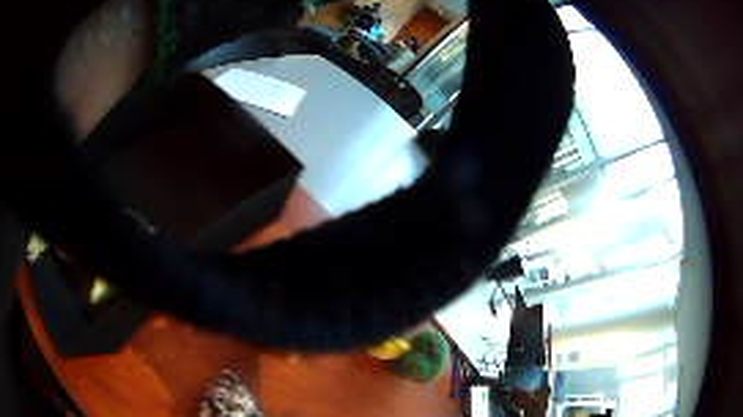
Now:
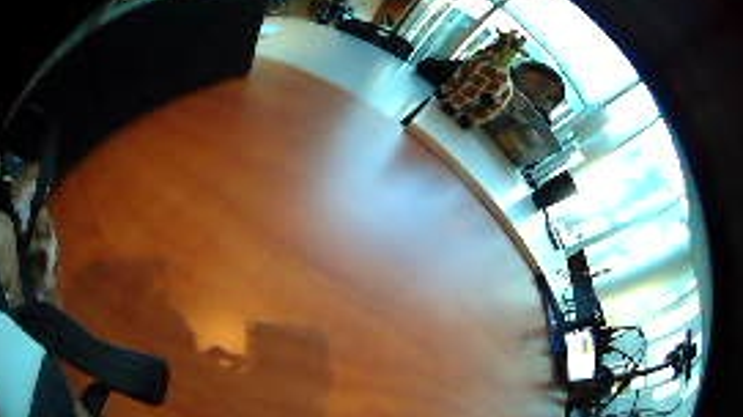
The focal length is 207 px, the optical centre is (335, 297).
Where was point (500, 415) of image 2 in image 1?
out of view
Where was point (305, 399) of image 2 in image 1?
[302, 405]
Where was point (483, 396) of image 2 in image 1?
[378, 414]
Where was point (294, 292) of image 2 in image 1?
[302, 370]
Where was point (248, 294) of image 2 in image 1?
[287, 372]
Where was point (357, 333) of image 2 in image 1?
[322, 384]
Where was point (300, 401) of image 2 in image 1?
[301, 406]
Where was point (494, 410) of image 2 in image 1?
out of view
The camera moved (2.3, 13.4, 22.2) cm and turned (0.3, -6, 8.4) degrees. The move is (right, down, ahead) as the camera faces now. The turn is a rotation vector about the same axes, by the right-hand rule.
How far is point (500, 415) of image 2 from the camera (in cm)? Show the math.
Match in image 1: out of view, so can't triangulate
Depth by eye ≈ 16.8 cm
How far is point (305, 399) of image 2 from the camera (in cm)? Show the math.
Match in image 1: (302, 405)
Lens distortion: too large to triangulate
Depth by eye ≈ 10.7 cm
